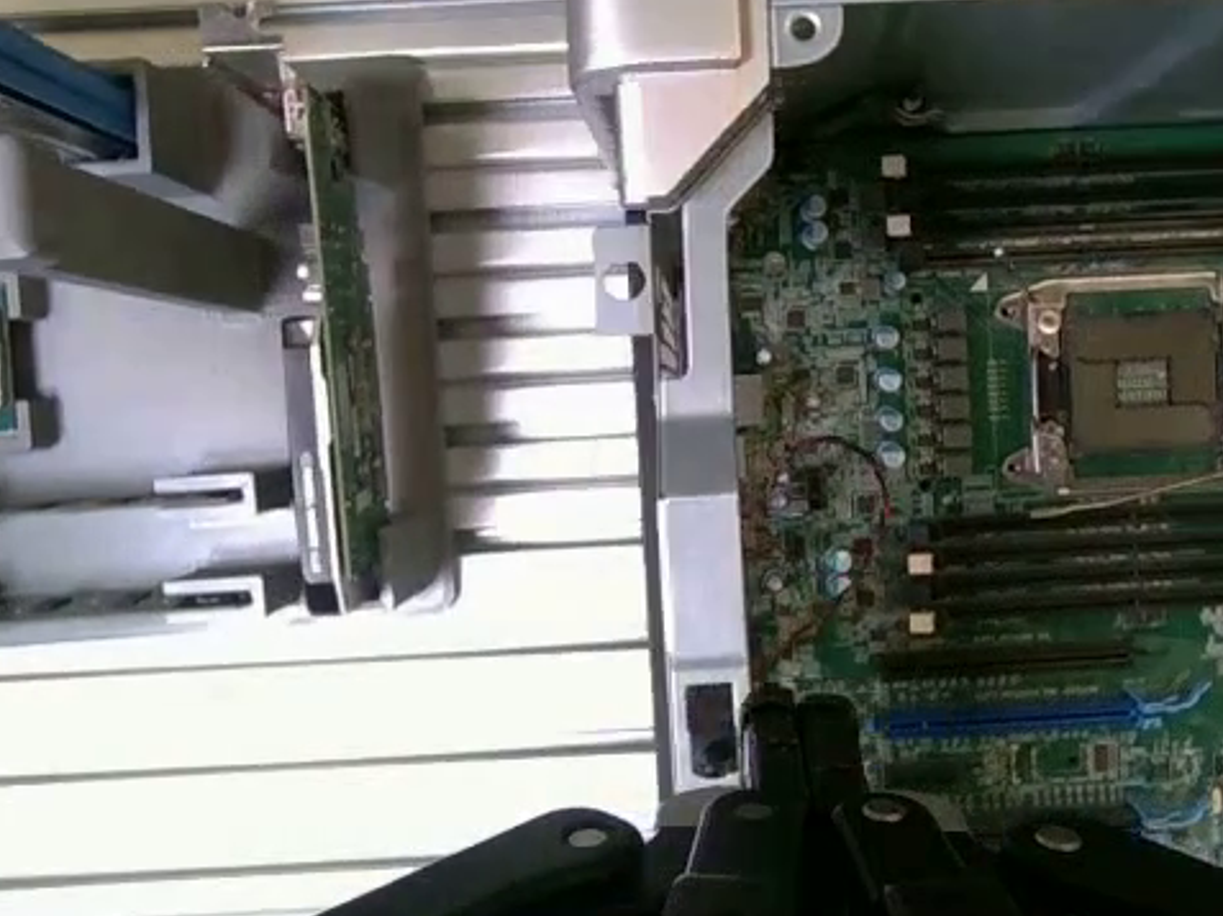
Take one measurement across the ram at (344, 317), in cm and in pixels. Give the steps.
Physical size ≈ 15.9 cm
Opposite edges: (326, 92), (368, 596)
Size in pixels = √((368 − 326)² + (596 − 92)²) = 506 px
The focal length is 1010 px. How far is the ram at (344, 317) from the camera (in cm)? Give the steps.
Depth = focal length × physical size ÷ size in pixels = 1010 × 15.9 ÷ 506 = 31.7 cm
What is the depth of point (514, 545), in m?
0.378
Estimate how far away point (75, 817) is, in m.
0.379
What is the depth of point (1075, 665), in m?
0.357
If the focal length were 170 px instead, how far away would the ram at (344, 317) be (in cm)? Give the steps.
Depth = focal length × physical size ÷ size in pixels = 170 × 15.9 ÷ 506 = 5.3 cm
